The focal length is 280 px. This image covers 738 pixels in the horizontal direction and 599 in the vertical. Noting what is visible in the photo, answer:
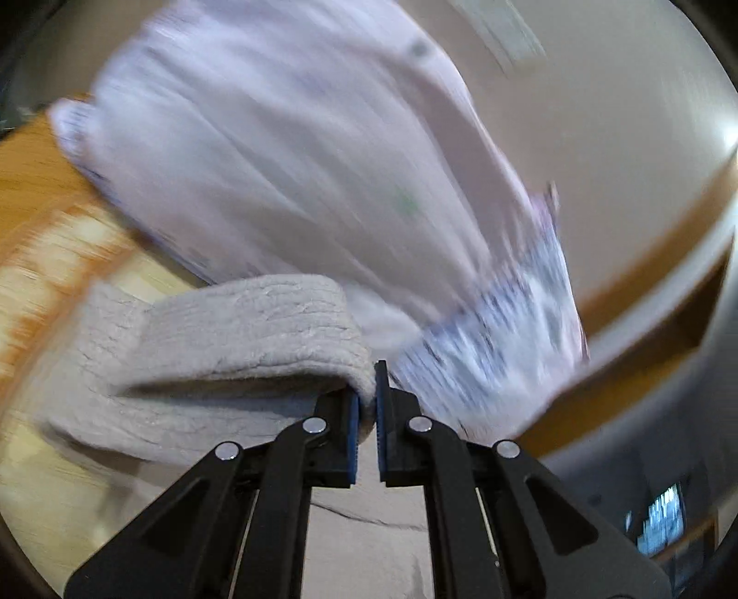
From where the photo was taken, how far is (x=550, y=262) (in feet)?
1.282

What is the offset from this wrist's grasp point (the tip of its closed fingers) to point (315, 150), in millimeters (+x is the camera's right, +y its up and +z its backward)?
(-40, 150, -62)

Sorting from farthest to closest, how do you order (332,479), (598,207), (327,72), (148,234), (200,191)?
(598,207) > (148,234) > (200,191) > (327,72) > (332,479)

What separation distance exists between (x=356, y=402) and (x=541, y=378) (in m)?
0.503

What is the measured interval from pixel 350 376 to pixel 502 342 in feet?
1.226

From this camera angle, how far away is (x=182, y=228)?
0.212 metres

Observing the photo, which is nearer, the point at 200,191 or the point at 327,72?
the point at 327,72

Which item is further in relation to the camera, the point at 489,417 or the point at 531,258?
the point at 489,417

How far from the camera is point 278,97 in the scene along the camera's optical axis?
0.540 feet

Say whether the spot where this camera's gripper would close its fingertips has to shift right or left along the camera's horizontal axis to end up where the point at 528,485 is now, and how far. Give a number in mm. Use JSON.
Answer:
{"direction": "right", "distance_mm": 40}

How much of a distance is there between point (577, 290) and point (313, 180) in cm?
56.8

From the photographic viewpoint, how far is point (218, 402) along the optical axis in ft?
0.382

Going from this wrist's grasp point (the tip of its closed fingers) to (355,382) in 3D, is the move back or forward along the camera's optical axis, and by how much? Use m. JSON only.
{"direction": "back", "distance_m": 0.036}

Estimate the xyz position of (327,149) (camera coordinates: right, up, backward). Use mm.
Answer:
(-31, 117, -194)

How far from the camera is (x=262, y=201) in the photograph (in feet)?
0.685

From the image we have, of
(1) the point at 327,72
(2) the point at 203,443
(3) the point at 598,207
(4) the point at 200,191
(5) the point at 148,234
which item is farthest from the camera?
(3) the point at 598,207

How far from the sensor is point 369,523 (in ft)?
0.816

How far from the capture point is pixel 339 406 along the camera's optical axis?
0.087 metres

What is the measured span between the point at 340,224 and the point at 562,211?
393 millimetres

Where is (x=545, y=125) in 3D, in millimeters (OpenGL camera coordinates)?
(260, 258, -295)

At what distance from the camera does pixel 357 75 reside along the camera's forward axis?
168mm

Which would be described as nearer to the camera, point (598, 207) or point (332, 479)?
point (332, 479)

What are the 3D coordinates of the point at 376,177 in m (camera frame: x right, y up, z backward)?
(0.006, 0.102, -0.219)

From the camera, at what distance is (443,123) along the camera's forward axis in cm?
20.7

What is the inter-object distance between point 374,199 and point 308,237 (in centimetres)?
6.7

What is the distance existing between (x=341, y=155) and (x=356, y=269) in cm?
11.8

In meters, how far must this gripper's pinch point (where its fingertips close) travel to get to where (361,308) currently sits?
0.192
